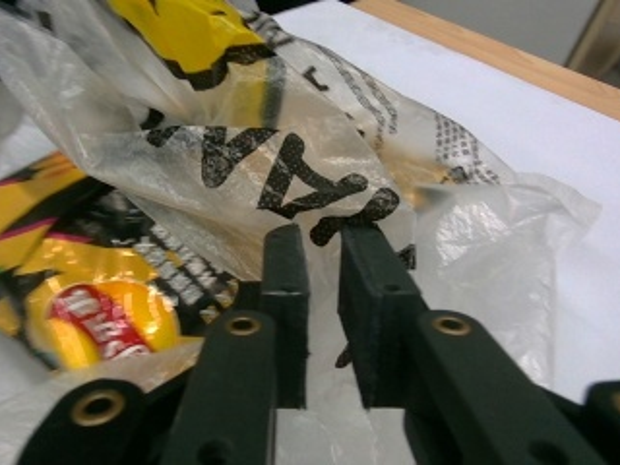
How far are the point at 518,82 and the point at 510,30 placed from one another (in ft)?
3.662

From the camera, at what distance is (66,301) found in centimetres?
13.4

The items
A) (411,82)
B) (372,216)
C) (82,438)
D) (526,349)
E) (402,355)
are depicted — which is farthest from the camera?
(411,82)

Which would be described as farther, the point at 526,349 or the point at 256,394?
the point at 526,349

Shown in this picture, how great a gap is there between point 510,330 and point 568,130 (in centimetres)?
19.8

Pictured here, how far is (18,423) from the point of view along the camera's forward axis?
16.6cm

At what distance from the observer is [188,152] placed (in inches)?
5.06

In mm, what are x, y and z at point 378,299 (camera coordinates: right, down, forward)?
(12, 12, 75)

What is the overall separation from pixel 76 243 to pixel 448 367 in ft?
0.434

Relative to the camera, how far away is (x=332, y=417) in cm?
17.8

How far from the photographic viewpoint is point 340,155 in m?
0.131

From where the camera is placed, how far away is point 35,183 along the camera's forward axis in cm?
15.9

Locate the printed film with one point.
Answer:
(279, 165)

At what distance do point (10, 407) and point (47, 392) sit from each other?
1.5 centimetres

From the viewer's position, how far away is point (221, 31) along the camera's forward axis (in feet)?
0.431

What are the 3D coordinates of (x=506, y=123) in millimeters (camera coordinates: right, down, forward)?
(148, -83, 328)

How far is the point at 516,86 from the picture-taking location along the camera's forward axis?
364 millimetres

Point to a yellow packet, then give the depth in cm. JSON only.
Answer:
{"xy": [68, 291], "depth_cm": 13.5}

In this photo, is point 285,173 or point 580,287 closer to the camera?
point 285,173
